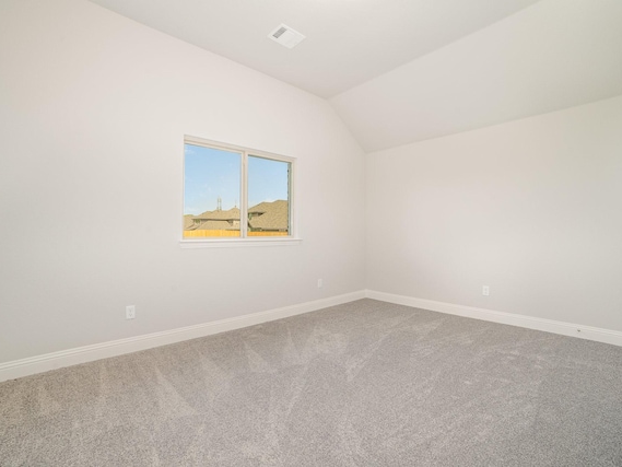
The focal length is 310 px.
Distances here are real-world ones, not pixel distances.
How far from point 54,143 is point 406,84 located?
349 centimetres

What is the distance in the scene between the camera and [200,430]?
1.66m

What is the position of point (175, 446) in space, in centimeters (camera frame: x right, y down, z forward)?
(-66, 103, 153)

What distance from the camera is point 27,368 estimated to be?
7.56ft

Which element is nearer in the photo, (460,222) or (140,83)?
(140,83)

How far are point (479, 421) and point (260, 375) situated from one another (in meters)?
1.42

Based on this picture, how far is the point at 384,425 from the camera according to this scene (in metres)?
1.69

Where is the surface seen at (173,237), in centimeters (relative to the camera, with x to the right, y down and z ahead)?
(-132, 4, 301)

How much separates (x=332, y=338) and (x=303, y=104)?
293 centimetres

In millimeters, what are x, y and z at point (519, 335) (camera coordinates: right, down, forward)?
(2119, 1031, 3184)

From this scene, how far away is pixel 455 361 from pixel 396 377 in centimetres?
63

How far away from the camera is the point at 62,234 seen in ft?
8.01

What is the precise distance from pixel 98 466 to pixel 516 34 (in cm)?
414

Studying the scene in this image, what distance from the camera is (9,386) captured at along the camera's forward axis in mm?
2139

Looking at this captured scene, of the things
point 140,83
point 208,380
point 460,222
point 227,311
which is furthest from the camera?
point 460,222

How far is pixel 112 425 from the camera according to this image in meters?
1.70

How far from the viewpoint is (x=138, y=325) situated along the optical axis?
281cm

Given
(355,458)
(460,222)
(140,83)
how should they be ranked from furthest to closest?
1. (460,222)
2. (140,83)
3. (355,458)

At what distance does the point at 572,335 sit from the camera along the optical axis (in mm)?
3146

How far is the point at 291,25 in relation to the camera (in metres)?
2.80

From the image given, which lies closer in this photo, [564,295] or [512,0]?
[512,0]

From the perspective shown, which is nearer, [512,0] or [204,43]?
[512,0]

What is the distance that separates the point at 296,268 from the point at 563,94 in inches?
133
